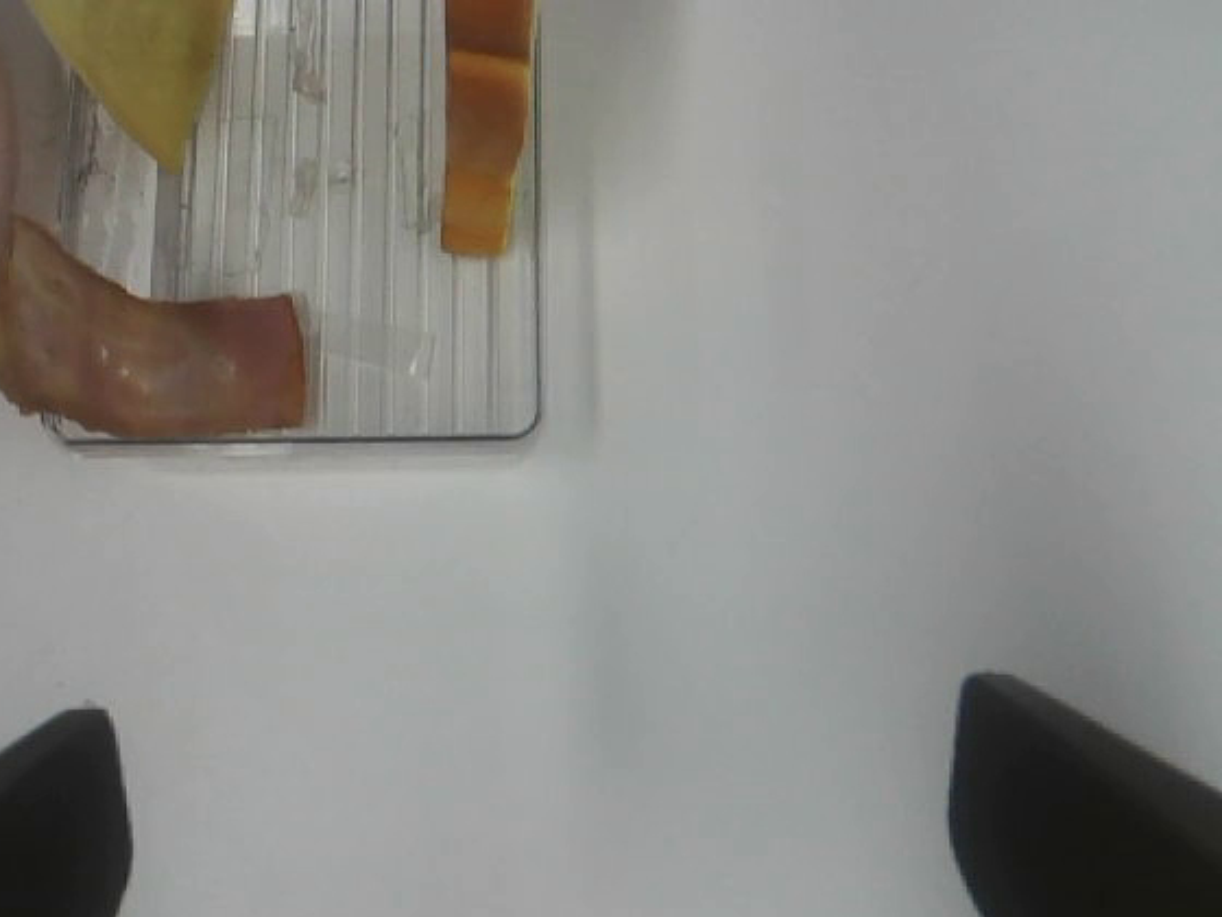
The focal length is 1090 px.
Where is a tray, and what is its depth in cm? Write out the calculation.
Position in the image: (302, 195)
Endpoints: (62, 225), (537, 225)
Size in the image = 537 - 62 = 475 px
True size ~ 15.3 cm
Depth = focal length * true size / size in the image = 1090 * 15.3 / 475 = 35.1 cm
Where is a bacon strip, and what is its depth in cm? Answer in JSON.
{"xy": [138, 370], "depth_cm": 32.7}
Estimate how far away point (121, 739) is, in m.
0.32
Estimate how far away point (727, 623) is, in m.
0.33
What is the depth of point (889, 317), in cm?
34.5
